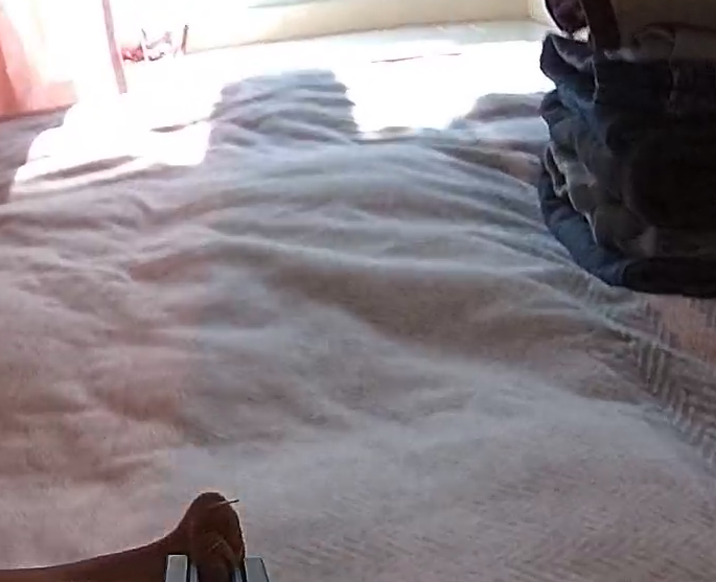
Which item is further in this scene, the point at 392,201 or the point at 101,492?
the point at 392,201

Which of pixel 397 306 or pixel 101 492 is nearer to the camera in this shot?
pixel 101 492

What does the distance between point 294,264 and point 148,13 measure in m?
1.946

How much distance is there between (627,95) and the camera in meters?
0.423

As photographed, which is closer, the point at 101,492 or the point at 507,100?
the point at 101,492

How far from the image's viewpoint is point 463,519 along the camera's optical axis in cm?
25.7

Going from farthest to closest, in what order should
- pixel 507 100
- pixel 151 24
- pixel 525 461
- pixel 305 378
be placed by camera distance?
pixel 151 24 → pixel 507 100 → pixel 305 378 → pixel 525 461

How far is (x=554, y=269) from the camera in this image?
44.6 centimetres

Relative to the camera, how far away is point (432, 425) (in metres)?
0.328

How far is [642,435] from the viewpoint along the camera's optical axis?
30.0 cm

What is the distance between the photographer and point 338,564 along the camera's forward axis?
0.244 meters

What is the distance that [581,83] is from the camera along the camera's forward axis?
49.0 centimetres

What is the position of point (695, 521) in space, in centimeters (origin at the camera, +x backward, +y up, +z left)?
(-24.3, -7.3, -11.9)

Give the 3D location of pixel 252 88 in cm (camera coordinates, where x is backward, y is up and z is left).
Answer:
(-108.4, 28.9, 14.1)

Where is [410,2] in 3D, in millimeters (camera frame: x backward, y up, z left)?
(-2464, 945, -201)

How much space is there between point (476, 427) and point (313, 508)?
0.079 m

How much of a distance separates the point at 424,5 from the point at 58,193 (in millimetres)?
1946

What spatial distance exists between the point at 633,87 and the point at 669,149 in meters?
0.040

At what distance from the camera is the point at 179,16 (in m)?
2.244

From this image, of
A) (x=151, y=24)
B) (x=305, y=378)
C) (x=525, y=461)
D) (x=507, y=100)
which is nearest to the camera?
(x=525, y=461)

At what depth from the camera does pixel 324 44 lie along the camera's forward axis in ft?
7.182

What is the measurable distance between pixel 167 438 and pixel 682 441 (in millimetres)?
228

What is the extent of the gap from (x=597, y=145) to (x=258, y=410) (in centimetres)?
26.5
